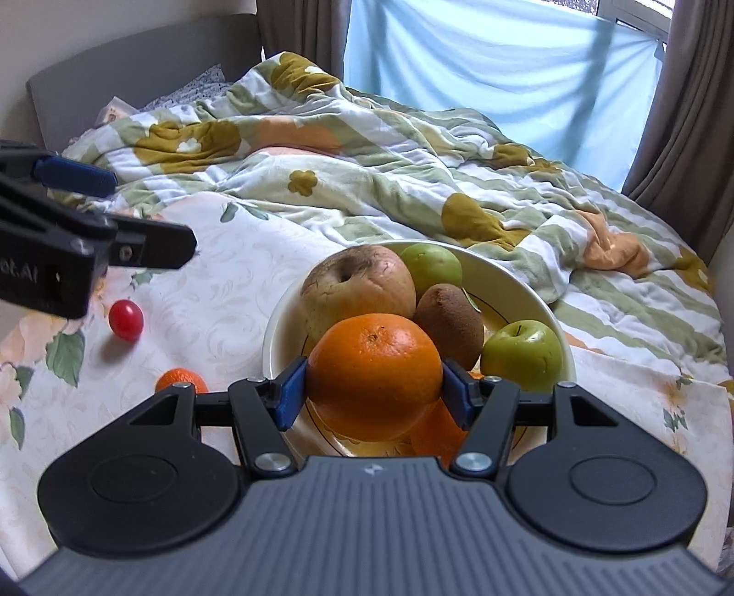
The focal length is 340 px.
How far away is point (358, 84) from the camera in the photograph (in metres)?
1.371

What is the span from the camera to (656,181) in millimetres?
821

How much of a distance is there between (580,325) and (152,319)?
57.3 cm

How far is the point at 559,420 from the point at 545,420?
0.018 meters

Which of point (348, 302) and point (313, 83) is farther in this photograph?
point (313, 83)

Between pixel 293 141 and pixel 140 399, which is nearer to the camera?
pixel 140 399

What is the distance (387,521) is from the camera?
0.043 metres

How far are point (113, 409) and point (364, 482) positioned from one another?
21.5 centimetres

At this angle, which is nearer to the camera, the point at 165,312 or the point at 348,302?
the point at 348,302

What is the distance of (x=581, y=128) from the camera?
39.99 inches

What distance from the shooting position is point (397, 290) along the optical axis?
0.179 m

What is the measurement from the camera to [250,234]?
306mm

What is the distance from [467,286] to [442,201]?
0.395 m

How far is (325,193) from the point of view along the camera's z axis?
2.143 feet

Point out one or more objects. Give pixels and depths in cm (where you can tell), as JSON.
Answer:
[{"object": "bowl", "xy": [514, 300], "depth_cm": 23.8}, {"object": "window", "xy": [642, 14]}]

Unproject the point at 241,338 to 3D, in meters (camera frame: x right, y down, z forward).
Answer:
(-0.090, 0.038, 0.224)

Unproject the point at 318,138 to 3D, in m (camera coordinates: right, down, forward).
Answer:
(-0.130, -0.356, 0.774)

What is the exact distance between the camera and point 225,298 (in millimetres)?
248
